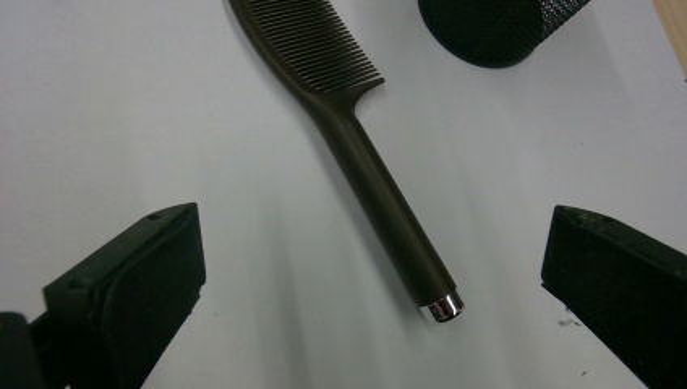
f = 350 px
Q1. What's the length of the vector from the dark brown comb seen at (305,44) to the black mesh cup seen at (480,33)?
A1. 92 millimetres

